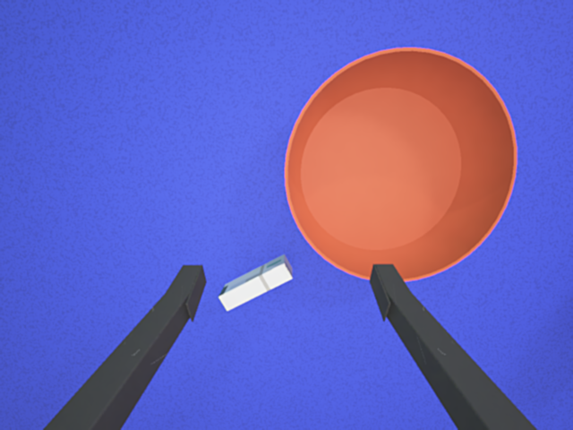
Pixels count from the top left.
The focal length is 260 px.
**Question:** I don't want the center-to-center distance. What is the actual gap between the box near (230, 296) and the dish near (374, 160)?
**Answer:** Approx. 0.028m

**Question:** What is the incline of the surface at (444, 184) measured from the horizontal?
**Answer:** Approx. 0 deg

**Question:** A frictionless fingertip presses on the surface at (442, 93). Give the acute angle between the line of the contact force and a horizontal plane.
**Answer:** Approx. 24 deg

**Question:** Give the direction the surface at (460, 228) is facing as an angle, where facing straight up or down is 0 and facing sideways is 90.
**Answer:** Approx. 73 deg

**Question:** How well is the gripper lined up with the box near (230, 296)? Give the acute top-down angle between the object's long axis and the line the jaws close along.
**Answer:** Approx. 28 deg

